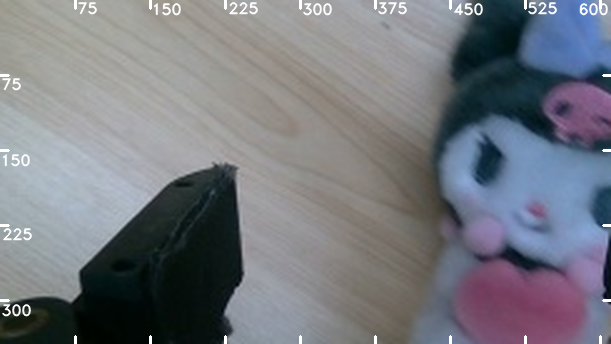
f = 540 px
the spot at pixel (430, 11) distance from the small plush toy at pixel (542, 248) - 89 mm
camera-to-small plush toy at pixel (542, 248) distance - 127 mm
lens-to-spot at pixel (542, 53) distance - 136 mm
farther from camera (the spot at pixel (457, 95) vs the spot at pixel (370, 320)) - The spot at pixel (370, 320)
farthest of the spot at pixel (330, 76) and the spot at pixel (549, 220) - The spot at pixel (330, 76)
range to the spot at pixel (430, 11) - 176 mm
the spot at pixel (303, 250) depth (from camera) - 181 mm
